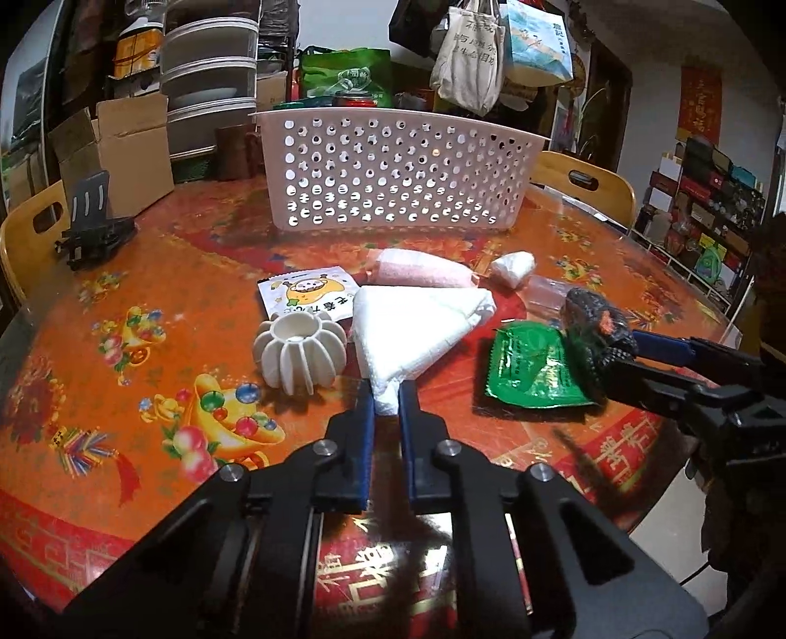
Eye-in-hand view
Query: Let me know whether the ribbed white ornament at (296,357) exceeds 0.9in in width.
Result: Yes
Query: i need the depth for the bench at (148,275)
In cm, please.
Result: 21.2cm
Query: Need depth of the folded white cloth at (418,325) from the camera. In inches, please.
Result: 5.2in
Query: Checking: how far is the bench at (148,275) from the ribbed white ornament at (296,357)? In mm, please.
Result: 207mm
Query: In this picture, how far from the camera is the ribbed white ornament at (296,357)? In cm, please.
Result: 11.9cm
